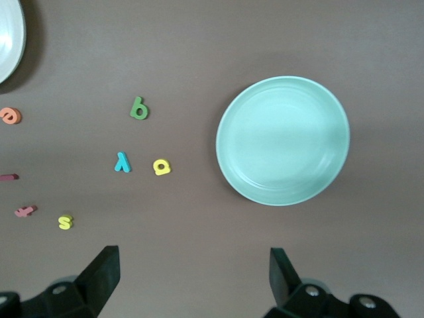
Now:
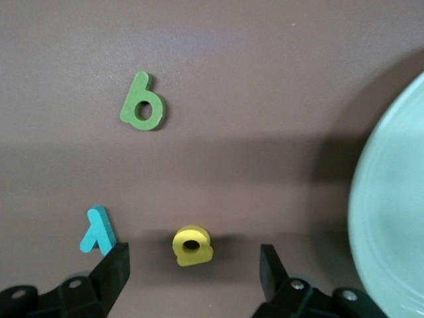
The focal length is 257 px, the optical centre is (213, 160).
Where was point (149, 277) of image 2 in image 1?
[144, 182]
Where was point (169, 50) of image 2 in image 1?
[148, 87]
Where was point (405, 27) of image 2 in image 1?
[238, 78]
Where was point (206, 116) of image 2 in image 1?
[164, 113]
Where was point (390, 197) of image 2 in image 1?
[238, 143]
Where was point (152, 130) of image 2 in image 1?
[143, 119]
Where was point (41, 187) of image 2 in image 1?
[96, 144]
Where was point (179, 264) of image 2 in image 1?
[156, 174]
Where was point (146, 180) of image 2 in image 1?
[141, 140]
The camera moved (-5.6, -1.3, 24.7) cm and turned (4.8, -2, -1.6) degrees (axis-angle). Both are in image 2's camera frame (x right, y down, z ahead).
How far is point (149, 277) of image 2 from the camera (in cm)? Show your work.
Same point in image 1: (144, 182)
Lens distortion: small
With the camera's turn undone = (144, 182) rotated by (-4.8, 2, 1.6) degrees = (152, 202)
Parallax in y = 202 - 277 = -75 px
Pixels from centre = 202 - 160 = 42 px
Depth = (focal length · move down - pixels from centre · move ahead) / parallax = (257 · (-1.3) - 42 · 24.7) / (-75) = (-334.1 - 1037.4) / (-75) = -1371.5 / (-75) = 18.3 cm
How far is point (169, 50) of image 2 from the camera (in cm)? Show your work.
Same point in image 1: (148, 87)
Lens distortion: small
With the camera's turn undone = (148, 87) rotated by (-4.8, 2, 1.6) degrees = (160, 109)
Parallax in y = 109 - 50 = 59 px
Pixels from centre = 109 - 160 = -51 px
Depth = (focal length · move down - pixels from centre · move ahead) / parallax = (257 · (-1.3) - (-51) · 24.7) / 59 = (-334.1 - (-1259.7)) / 59 = 925.6 / 59 = 15.7 cm
